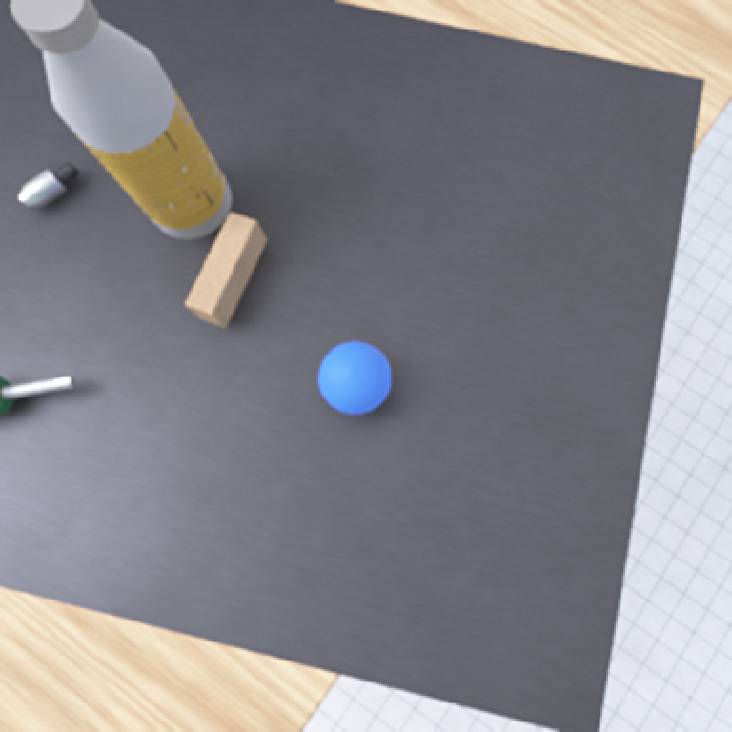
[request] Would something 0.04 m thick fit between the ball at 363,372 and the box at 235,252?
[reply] yes
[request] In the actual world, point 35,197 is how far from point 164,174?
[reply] around 0.13 m
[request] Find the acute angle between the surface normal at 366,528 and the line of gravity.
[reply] around 0°
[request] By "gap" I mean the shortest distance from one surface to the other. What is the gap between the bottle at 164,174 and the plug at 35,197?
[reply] around 0.05 m
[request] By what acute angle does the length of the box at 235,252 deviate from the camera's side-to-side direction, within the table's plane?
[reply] around 68°
